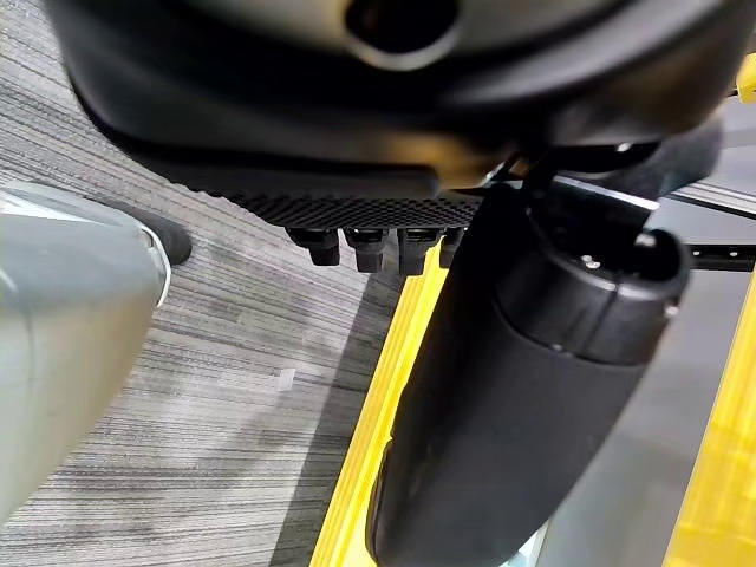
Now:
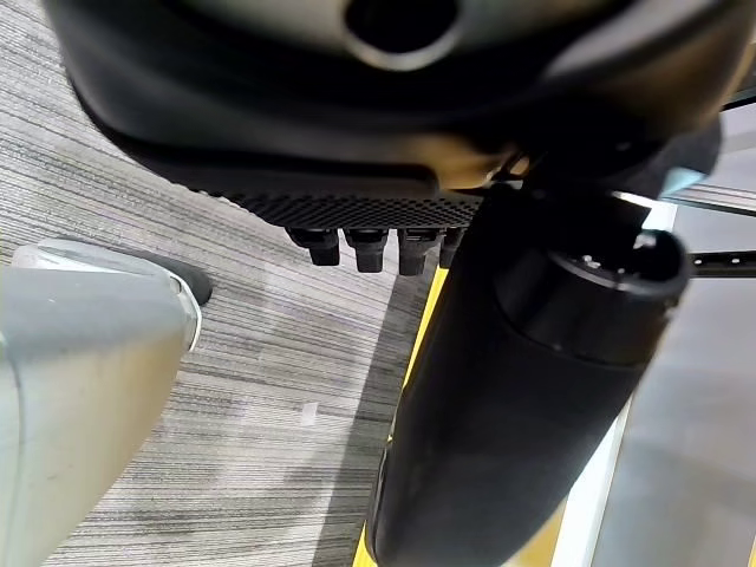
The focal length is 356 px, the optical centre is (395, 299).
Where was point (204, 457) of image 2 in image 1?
[179, 416]
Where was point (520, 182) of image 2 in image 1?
on the gripper
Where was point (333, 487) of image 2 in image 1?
[307, 451]
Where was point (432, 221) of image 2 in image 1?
on the gripper
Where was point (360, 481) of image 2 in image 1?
[334, 447]
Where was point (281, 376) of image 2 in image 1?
[259, 340]
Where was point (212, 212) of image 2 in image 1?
hidden
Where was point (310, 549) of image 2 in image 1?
[281, 510]
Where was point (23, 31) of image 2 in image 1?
out of view
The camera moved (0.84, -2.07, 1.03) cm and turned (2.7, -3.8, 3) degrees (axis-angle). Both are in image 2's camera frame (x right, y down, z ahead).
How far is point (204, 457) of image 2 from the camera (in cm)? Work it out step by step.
In image 1: (179, 416)
Lens distortion: small
Without the rotation = (179, 416) rotated by (-2.7, 3.8, -3) degrees = (213, 441)
Shift in y = 441 − 457 = -16 px
Pixels from centre = 441 − 299 = 142 px
Depth = (focal length × move down − pixels from centre × move ahead) ÷ shift = (356 × (-2.07) − 142 × 1.03) ÷ (-16) = (-736.92 − 146.26) ÷ (-16) = -883.18 ÷ (-16) = 55.2 cm
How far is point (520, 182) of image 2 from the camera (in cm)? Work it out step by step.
In image 1: it moves with the camera, so can't triangulate
Depth by eye ≈ 6.5 cm
